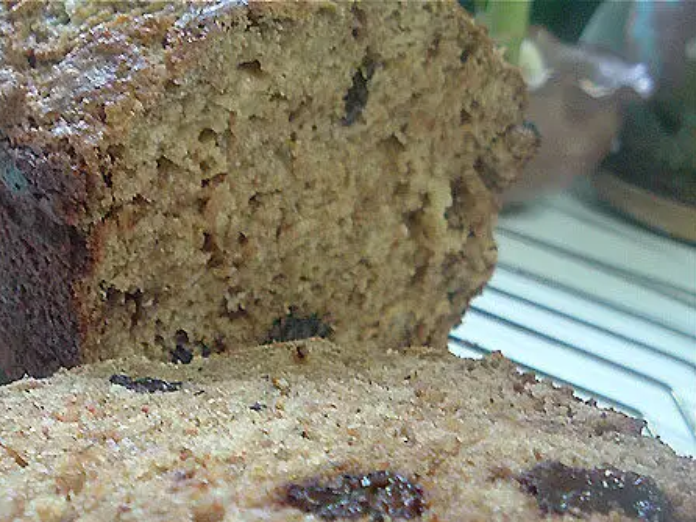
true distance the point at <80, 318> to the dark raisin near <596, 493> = 6.6 centimetres
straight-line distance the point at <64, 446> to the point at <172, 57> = 4.8 centimetres
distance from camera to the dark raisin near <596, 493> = 15.9 centimetres
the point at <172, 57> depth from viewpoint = 18.0 centimetres
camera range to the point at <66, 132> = 17.7 centimetres
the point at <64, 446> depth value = 16.7 centimetres
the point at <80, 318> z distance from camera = 18.8 centimetres
